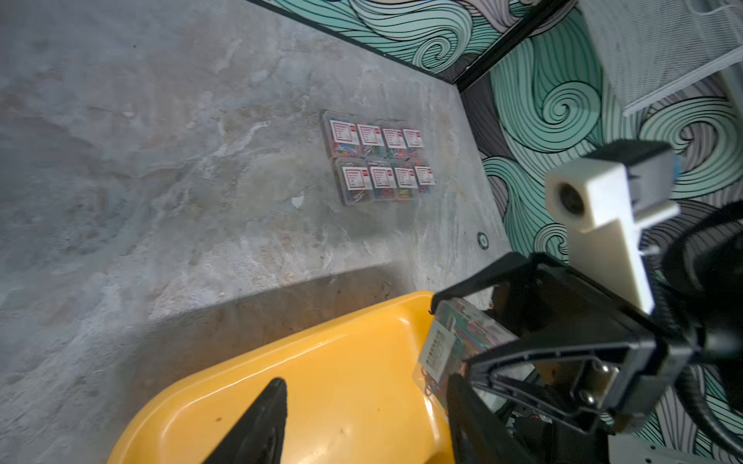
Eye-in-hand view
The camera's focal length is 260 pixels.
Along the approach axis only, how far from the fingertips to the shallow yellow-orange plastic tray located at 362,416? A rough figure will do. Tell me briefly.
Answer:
Estimated 5 inches.
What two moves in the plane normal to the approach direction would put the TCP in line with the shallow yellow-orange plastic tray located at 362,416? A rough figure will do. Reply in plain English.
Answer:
Needs 0 inches to the left and 9 inches down to point at the shallow yellow-orange plastic tray located at 362,416.
